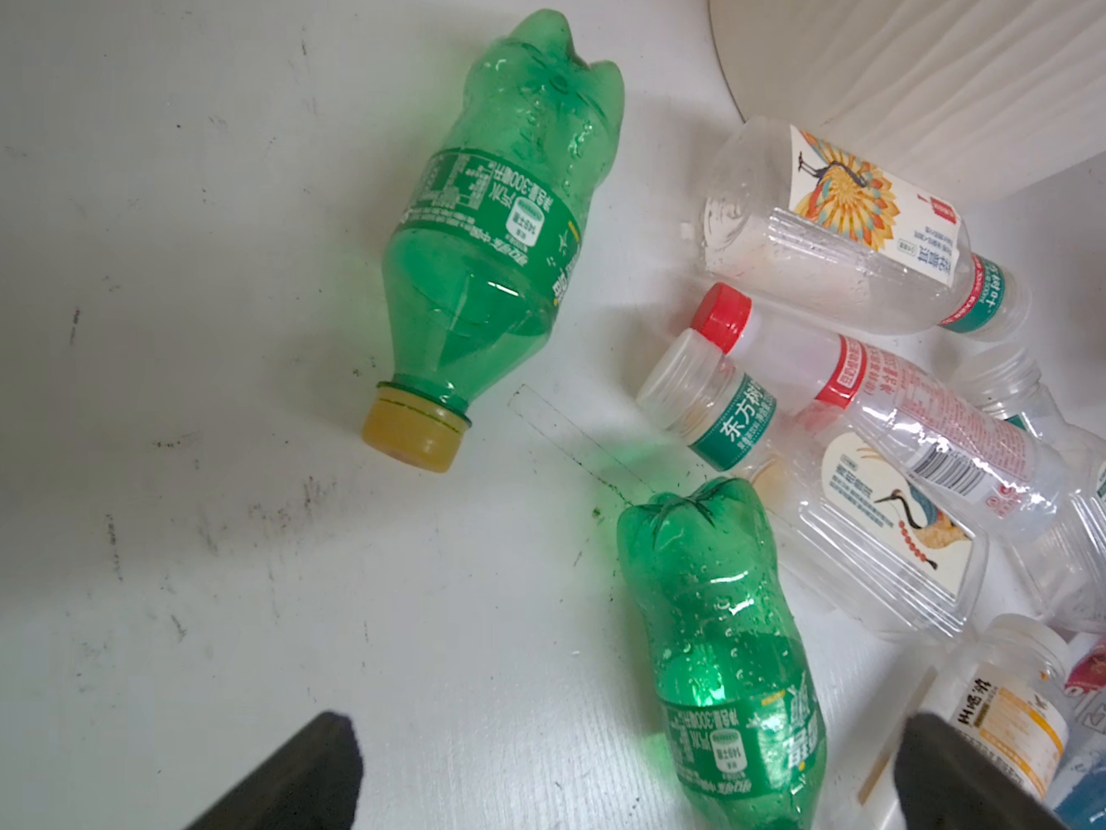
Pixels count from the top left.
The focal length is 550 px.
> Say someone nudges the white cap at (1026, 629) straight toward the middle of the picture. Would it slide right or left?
Left
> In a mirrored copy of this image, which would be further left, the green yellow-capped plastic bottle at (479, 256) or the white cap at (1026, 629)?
The white cap
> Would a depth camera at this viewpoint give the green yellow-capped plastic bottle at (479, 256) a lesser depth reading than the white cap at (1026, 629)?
Yes
